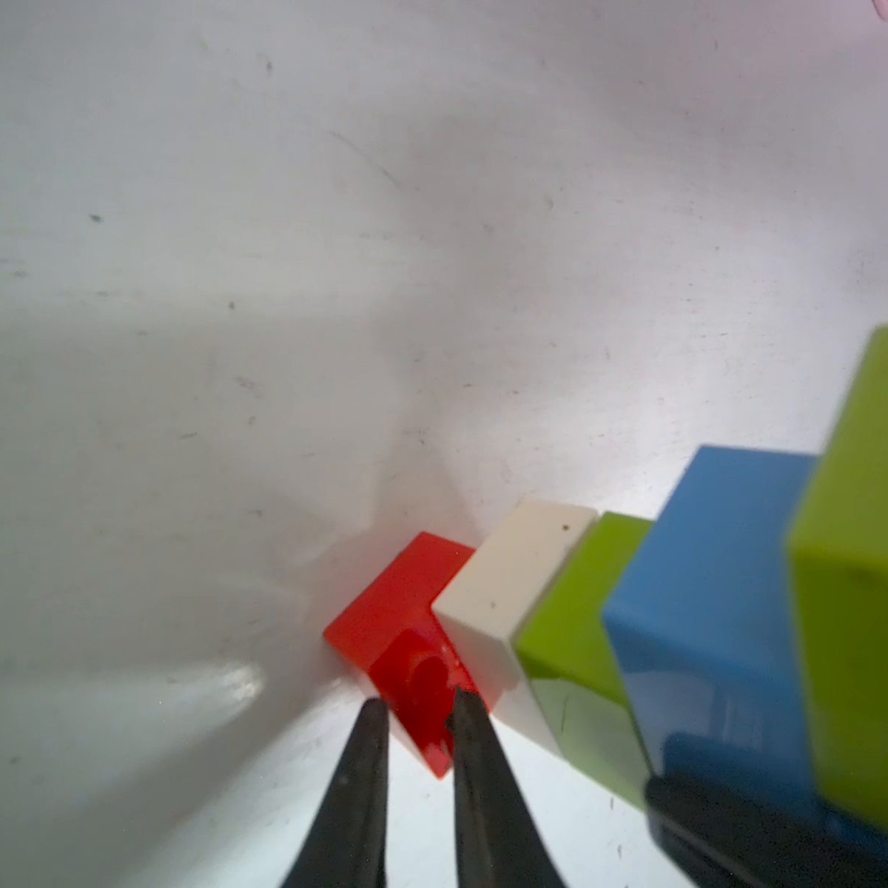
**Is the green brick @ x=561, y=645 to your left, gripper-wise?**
No

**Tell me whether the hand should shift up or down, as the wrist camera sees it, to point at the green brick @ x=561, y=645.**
Up

